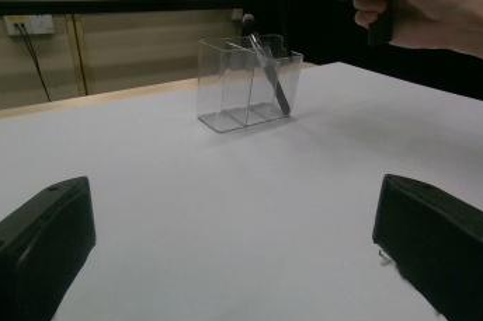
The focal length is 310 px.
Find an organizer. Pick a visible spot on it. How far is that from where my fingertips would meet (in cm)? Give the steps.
Where the fingertips would meet: at (229, 188), depth ≈ 11.4 cm
Organizer: at (243, 77), depth ≈ 35.4 cm
Forward = object depth − fingertip depth = 35.4 − 11.4 = 24.0 cm
Right of the fingertips ≈ 3.6 cm
Down from the fingertips ≈ -11.3 cm
Total distance = √(forward² + right² + down²) = √(24.0² + 3.6² + (-11.3)²) = 26.8 cm
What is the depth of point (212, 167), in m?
0.316
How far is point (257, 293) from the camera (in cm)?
19.5
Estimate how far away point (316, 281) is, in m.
0.205
